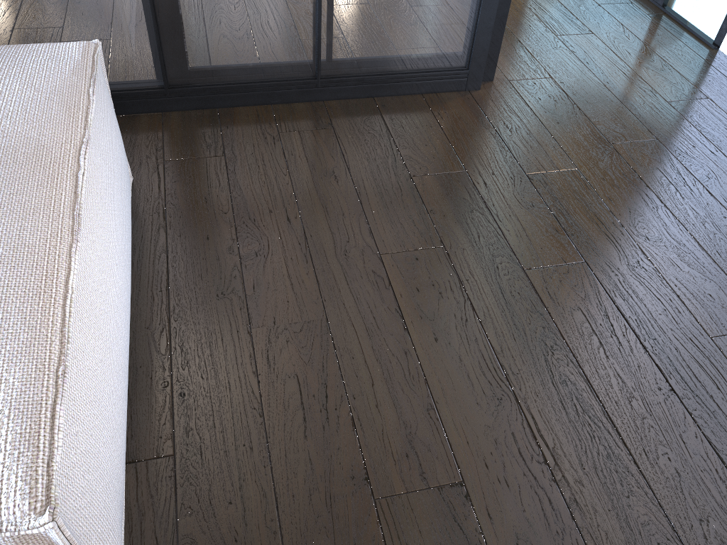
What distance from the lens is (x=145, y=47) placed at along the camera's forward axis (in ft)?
5.28

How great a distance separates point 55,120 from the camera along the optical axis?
41.0 inches

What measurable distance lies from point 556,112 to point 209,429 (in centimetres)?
137

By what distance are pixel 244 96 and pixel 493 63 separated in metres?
0.76

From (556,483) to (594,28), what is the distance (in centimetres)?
184

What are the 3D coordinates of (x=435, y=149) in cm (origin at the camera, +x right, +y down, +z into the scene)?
(19, -34, 169)

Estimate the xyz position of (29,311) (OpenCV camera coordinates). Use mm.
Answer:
(-402, 43, 758)

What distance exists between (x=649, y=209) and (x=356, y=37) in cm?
89

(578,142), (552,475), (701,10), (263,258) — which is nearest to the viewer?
(552,475)

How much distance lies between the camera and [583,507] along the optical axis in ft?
3.29

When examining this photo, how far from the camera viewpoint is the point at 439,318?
1264 millimetres

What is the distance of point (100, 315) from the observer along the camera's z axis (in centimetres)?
88

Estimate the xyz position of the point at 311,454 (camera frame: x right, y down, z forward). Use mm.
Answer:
(-86, 294, 1040)

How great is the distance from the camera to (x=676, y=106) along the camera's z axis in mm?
1928

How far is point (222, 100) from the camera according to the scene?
175 centimetres

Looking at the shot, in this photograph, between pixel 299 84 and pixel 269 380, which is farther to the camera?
pixel 299 84

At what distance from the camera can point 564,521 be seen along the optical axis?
38.8 inches

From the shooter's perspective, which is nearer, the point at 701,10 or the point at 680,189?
the point at 680,189

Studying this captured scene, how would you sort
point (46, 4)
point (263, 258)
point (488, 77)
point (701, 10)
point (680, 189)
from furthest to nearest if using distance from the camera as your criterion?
point (701, 10), point (488, 77), point (680, 189), point (46, 4), point (263, 258)

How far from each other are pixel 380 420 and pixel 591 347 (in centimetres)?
45

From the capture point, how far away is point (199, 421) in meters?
1.07

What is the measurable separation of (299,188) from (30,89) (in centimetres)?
62
